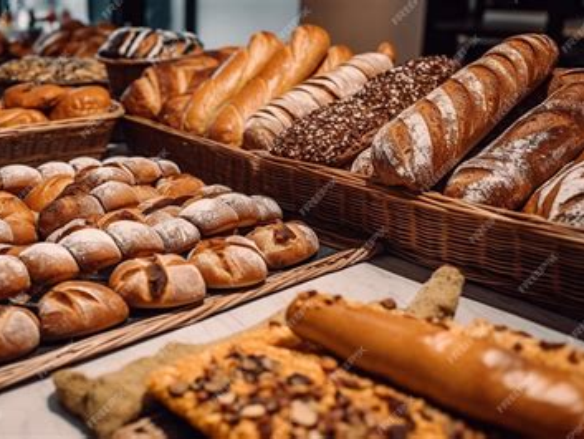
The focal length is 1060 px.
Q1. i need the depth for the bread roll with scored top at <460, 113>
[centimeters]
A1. Approximately 128.3 cm

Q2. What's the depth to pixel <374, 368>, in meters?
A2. Approximately 0.950 m

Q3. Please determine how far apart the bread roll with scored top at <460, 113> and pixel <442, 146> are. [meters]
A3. Approximately 0.062 m

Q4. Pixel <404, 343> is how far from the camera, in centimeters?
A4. Approximately 93.9 cm

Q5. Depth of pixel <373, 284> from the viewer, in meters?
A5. Approximately 1.224 m

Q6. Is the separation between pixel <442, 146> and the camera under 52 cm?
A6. No

